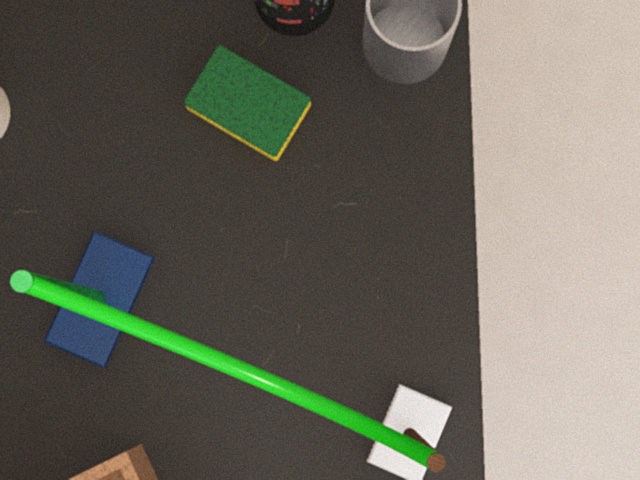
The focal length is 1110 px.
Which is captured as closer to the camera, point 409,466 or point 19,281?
point 19,281

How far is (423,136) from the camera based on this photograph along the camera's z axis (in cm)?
102.6

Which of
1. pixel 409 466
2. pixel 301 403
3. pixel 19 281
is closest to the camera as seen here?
pixel 19 281

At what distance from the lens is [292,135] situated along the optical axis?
1.024 meters

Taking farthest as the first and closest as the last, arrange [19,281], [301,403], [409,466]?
[409,466] > [301,403] > [19,281]

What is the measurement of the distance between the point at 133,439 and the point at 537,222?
3.634 feet

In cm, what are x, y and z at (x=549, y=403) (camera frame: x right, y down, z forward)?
(39.5, 28.1, 190.8)

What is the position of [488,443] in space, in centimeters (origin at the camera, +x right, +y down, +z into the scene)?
(28.9, 34.9, 190.3)

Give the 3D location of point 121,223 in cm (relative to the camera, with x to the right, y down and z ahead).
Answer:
(-18.3, -1.5, 102.1)

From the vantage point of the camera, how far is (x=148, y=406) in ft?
3.293

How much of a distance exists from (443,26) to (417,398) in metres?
0.341

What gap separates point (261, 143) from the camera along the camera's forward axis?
1.001 meters

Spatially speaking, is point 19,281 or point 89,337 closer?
point 19,281

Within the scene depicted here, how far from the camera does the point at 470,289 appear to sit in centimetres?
101.1

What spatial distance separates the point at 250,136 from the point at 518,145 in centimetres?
104.0

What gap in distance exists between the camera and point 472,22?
1.977 metres

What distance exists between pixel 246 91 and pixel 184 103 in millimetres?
57

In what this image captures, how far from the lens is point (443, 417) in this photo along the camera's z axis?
3.231 feet

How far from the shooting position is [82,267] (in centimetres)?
100.2

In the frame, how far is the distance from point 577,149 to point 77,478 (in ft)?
4.168

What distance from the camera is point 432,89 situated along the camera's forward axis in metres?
1.030

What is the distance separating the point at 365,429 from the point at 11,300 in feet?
1.279

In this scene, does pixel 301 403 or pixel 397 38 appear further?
pixel 397 38
